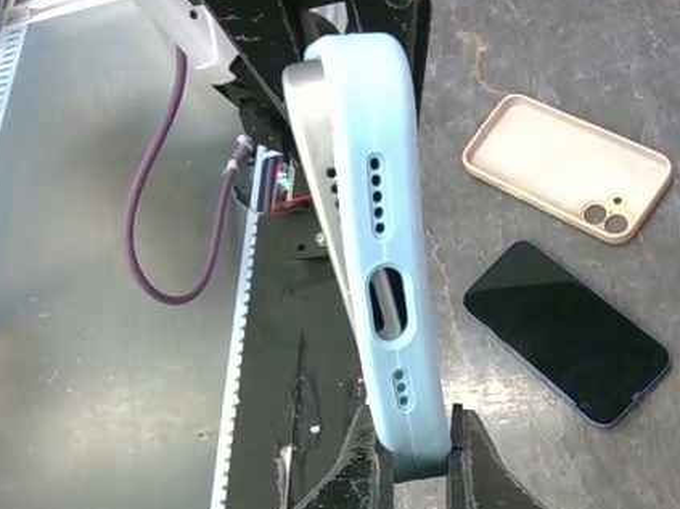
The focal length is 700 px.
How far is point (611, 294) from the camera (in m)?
0.49
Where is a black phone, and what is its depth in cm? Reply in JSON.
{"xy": [585, 349], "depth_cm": 47.6}
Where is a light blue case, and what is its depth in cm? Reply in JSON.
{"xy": [364, 60], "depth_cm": 9.4}
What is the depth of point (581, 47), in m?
0.56
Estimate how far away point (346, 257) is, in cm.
10.1
